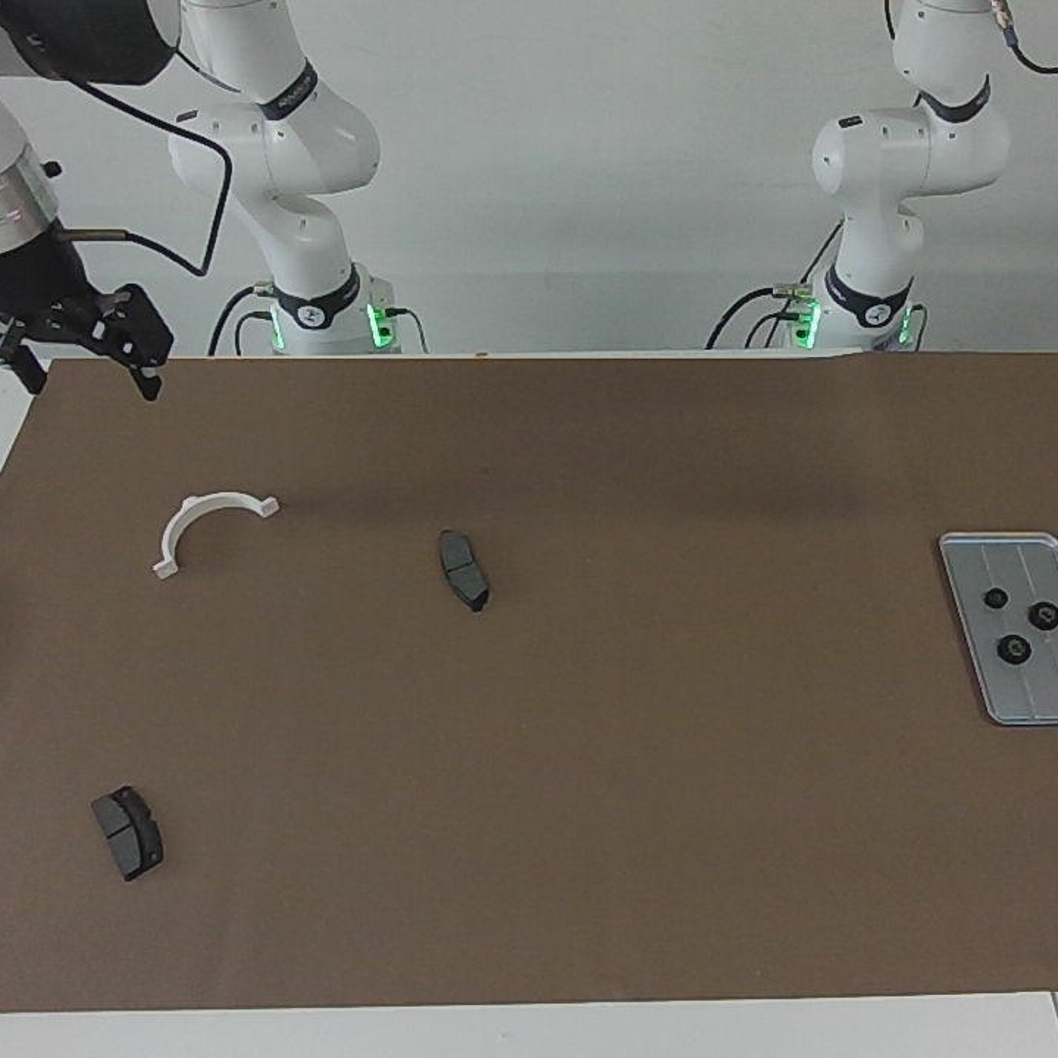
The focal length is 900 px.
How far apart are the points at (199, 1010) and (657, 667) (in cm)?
52.2
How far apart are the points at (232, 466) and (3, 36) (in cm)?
64.4
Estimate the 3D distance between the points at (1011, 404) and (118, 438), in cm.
116.3
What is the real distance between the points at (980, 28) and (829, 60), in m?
0.62
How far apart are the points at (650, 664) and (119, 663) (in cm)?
56.7
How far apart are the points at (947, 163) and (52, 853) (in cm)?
124.1
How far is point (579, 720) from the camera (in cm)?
93.2
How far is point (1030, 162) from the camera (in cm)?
174.4
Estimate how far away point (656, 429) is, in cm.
117.3
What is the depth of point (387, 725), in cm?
92.6
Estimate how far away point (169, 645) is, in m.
0.97
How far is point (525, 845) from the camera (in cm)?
85.8
